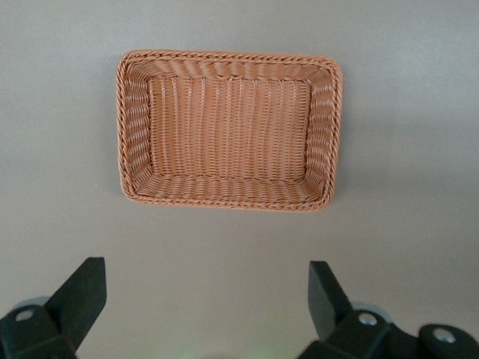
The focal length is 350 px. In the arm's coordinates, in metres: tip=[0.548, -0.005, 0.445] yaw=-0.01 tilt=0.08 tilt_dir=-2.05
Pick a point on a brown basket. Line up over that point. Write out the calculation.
Brown basket: at (221, 129)
Going straight down, the gripper lands at: (232, 144)
Error right in the picture ≈ -0.018 m
Error up in the picture ≈ 0.027 m
Picture right, in the arm's axes = (cos(yaw), sin(yaw)) = (cos(-0.01), sin(-0.01)) = (1.000, -0.010)
Picture up, in the arm's axes = (-sin(yaw), cos(yaw)) = (0.010, 1.000)
Move = error right × picture right + error up × picture up = -0.018 × (1.000, -0.010) + 0.027 × (0.010, 1.000) = (-0.018, 0.027) m
Goal = tip + move = (0.548, -0.005) + (-0.018, 0.027) = (0.530, 0.022) m
Length of the move = √((-0.018)² + 0.027²) = 0.032 m
Lined up to begin with (within 0.02 m)? 0.032 ≥ 0.02, so no
